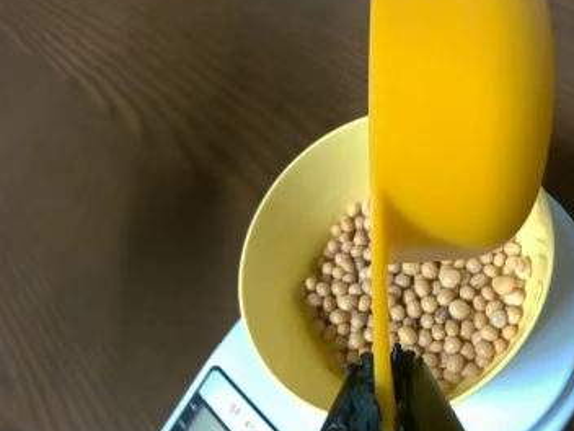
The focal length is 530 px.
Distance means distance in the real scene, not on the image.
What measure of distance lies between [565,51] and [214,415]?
0.887 feet

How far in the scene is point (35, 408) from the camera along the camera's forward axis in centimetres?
35.8

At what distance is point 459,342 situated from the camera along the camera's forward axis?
0.194 m

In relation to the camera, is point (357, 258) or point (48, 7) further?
point (48, 7)

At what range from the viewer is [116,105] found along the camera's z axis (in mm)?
460

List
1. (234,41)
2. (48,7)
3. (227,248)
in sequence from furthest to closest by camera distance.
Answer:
(48,7) → (234,41) → (227,248)

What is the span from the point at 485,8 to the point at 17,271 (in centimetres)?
41.8

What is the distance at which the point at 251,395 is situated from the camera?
0.259 m

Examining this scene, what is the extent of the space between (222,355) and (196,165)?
0.151 meters

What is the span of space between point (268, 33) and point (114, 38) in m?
0.174

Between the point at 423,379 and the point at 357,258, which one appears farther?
the point at 357,258

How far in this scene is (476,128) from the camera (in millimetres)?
84

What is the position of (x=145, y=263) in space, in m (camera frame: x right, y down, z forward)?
(-0.090, 0.031, 0.365)

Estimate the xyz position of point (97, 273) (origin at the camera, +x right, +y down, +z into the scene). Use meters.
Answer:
(-0.126, 0.039, 0.384)

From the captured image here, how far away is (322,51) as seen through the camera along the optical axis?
14.66 inches

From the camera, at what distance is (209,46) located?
43.5cm

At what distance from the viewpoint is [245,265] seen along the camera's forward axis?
0.214 m

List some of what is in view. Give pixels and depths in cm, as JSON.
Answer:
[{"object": "scoop", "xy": [468, 88], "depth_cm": 8.4}]
